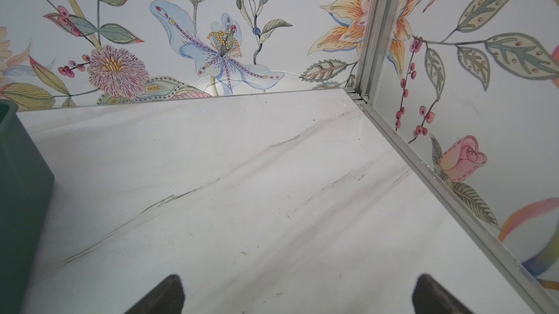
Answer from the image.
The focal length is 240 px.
Estimate the left/right move needed to align the gripper with the green divided tray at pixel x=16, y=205. (Unit: m)

0.224 meters left

how much further does the gripper need to advance to be level with the green divided tray
(Unit: m)

about 0.093 meters

